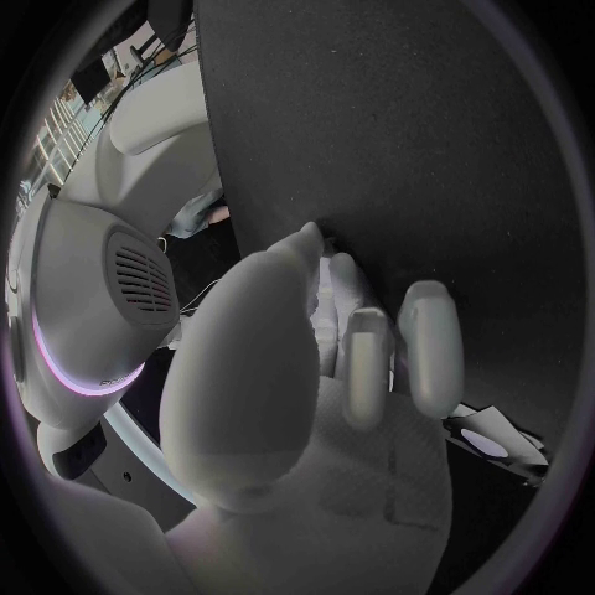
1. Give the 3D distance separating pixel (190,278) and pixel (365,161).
62.5 in.
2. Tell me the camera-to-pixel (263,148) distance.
4.1 in.
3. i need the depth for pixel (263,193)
5.9 in.
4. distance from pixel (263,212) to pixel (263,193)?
1.1 in.
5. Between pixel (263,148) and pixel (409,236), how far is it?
4.4 in.
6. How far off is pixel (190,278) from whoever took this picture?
51.1 in.
